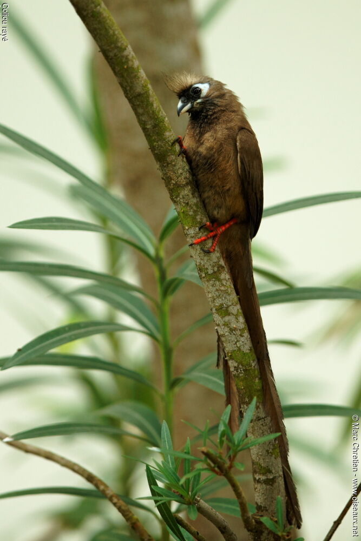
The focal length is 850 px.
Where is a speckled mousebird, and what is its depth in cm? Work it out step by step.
Location: (233, 218)
Opposite edges: (204, 79), (298, 527)
Size in pixels = √((298 - 204)² + (527 - 79)²) = 458 px
Physical size ≈ 34.7 cm
Depth = focal length × physical size / size in pixels = 850 × 34.7 / 458 = 64.4 cm
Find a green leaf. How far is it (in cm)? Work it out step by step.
Location: (71, 430)
Opposite edges: (10, 436), (148, 440)
Size in pixels = √((148 - 10)² + (440 - 436)²) = 138 px
Physical size ≈ 9.5 cm
Depth = focal length × physical size / size in pixels = 850 × 9.5 / 138 = 58.5 cm
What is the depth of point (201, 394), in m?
0.805
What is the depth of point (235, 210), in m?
0.644
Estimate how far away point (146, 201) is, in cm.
84.4
